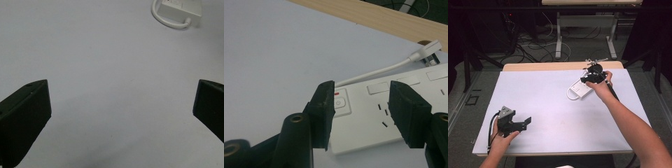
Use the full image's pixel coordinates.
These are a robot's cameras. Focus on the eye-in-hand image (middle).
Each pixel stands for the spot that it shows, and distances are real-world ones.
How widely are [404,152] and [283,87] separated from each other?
0.205 metres

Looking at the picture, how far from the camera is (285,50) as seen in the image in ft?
0.976

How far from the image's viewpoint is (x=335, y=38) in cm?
29.5

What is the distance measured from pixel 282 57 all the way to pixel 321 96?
231 mm

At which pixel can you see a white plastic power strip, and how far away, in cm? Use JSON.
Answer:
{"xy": [435, 98], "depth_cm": 18.9}

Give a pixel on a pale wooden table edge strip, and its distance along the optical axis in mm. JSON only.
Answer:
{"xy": [418, 24], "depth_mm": 313}

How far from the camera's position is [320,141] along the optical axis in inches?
3.06

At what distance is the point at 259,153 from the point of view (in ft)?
0.213

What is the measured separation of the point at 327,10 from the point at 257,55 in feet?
0.607

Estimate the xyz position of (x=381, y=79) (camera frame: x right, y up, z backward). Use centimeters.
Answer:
(6.6, 0.6, -21.3)

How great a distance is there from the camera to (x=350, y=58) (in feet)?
0.881

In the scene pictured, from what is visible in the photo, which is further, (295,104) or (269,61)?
(269,61)

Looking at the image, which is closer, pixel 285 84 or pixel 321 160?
pixel 321 160

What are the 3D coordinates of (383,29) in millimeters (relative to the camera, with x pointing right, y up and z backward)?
(101, 117, -316)

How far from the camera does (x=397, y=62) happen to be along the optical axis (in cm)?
25.1

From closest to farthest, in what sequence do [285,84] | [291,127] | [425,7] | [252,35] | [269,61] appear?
[291,127] < [285,84] < [269,61] < [252,35] < [425,7]

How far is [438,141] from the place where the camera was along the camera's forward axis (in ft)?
0.190

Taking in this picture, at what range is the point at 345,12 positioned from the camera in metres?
0.351

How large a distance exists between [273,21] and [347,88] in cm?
24.2
